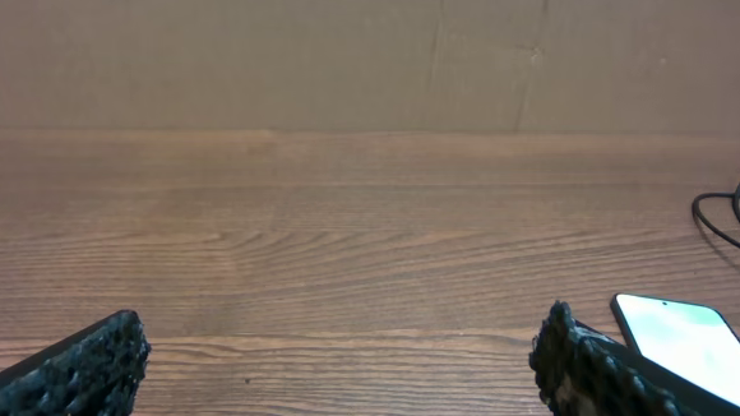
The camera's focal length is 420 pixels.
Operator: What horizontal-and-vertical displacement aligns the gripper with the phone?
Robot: 24.3 cm right and 15.7 cm down
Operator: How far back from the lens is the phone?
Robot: 30.2 cm
